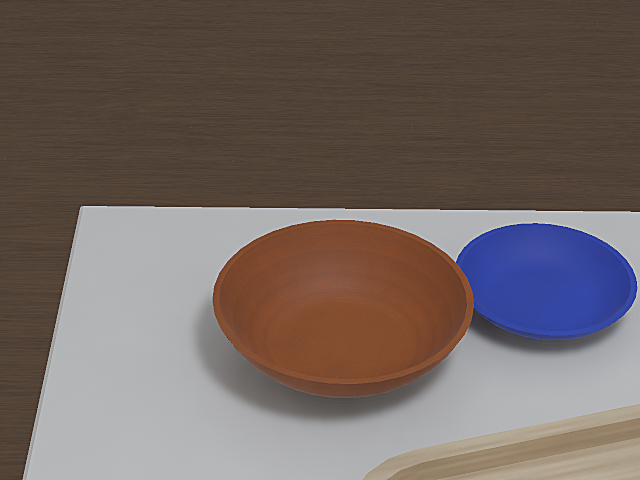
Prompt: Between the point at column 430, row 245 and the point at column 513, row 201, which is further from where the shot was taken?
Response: The point at column 513, row 201 is farther.

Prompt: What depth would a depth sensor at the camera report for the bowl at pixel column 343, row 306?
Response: The camera is 69.5 cm from the bowl at pixel column 343, row 306.

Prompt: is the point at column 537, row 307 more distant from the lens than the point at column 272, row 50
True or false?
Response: false

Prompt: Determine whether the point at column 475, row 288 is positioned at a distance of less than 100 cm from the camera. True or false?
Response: true

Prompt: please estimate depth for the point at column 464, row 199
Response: Estimated at 186.2 cm.

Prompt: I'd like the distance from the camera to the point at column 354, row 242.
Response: Roughly 70.1 cm from the viewpoint.

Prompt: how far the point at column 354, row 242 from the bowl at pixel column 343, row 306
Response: approx 3.0 cm

